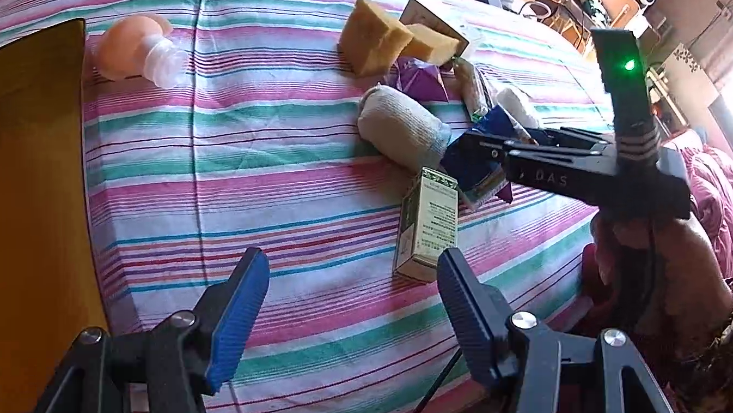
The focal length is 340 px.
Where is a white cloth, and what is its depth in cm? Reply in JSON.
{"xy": [403, 130], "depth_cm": 24.2}
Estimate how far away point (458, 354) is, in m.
0.19
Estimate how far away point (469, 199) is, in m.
0.26
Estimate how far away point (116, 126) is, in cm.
20.7
